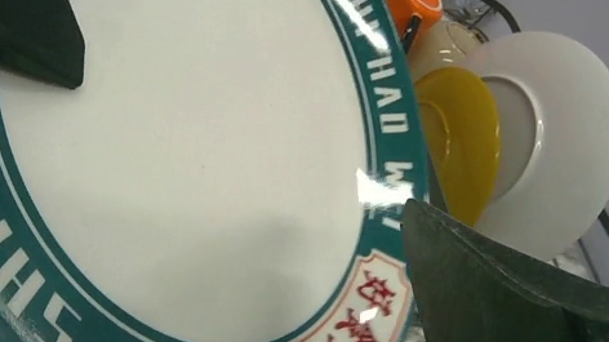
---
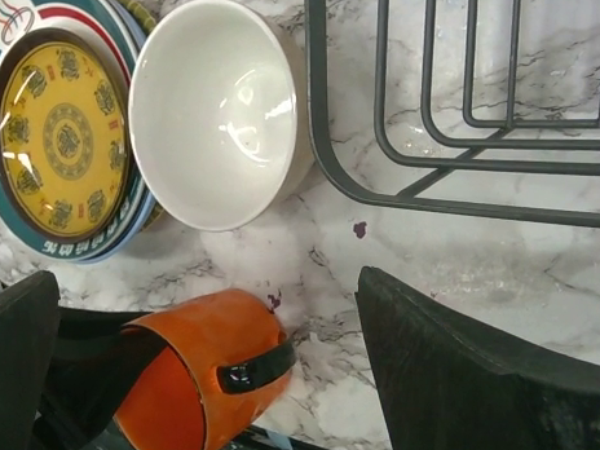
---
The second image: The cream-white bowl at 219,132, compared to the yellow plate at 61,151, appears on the right side in the image.
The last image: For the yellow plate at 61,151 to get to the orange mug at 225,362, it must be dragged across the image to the right.
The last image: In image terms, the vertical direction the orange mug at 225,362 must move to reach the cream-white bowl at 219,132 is up.
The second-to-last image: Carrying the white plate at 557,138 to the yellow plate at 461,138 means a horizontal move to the left in the frame.
